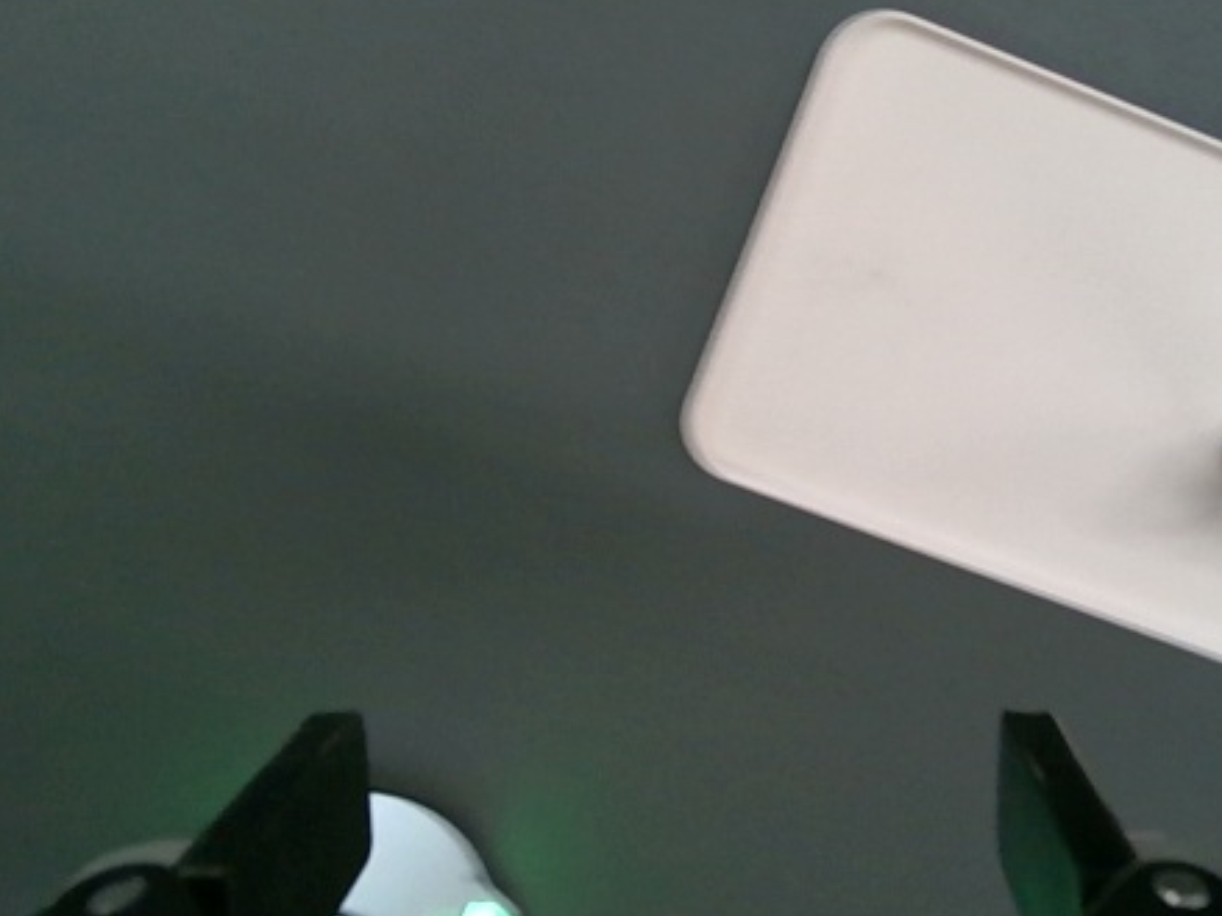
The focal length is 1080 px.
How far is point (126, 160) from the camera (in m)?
0.56
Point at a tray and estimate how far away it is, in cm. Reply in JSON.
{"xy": [1003, 366], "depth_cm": 57.5}
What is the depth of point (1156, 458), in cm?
58.7
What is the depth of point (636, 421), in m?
0.59
